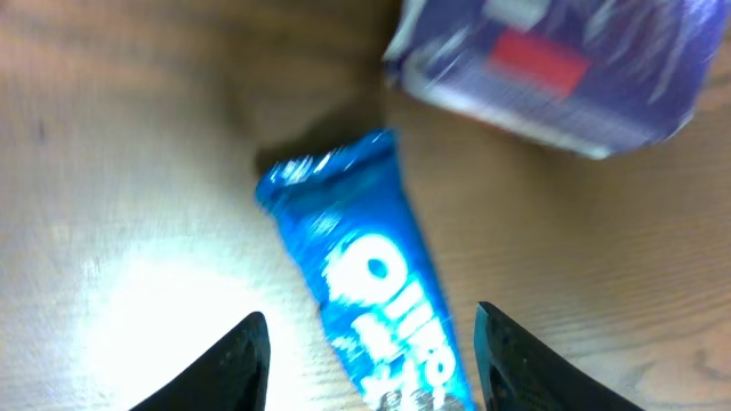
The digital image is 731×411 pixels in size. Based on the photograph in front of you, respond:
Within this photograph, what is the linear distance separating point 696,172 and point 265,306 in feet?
0.95

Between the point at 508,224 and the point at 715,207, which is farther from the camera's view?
the point at 715,207

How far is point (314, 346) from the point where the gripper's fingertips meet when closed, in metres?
0.10

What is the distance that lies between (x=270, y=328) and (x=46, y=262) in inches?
3.58

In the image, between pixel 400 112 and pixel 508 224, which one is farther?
pixel 508 224

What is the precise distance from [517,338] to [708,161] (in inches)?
10.85

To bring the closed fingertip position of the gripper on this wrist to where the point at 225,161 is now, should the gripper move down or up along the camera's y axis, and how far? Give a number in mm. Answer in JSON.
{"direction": "up", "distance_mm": 52}

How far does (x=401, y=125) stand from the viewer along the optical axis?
17.3 cm

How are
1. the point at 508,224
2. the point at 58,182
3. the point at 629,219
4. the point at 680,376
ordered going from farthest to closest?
the point at 680,376 → the point at 629,219 → the point at 508,224 → the point at 58,182

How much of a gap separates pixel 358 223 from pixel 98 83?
107 millimetres

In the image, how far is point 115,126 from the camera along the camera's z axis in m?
0.14

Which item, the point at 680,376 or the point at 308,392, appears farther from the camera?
the point at 680,376

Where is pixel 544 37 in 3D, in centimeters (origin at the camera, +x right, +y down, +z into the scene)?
(6.1, -5.6, 12.4)

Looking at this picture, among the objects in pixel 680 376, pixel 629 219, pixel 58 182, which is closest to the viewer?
pixel 58 182

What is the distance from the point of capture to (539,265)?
21.8 cm

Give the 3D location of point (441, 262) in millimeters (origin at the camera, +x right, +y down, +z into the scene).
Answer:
(42, 31, 195)

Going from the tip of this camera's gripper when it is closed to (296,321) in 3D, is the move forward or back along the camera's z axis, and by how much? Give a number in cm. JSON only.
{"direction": "forward", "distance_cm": 8.1}

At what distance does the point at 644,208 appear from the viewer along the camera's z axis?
23.8cm

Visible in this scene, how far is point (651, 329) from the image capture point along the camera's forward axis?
0.27 m

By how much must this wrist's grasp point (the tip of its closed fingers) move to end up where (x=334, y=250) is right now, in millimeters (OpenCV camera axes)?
(-10, -17, 45)

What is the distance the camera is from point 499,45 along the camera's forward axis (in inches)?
4.71

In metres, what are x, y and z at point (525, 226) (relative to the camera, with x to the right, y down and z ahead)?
(0.093, 0.013, 0.209)

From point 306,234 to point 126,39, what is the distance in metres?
0.10

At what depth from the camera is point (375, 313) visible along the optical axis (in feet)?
0.48

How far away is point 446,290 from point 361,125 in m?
0.10

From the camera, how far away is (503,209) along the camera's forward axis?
0.662ft

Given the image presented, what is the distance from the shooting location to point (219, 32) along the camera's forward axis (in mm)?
142
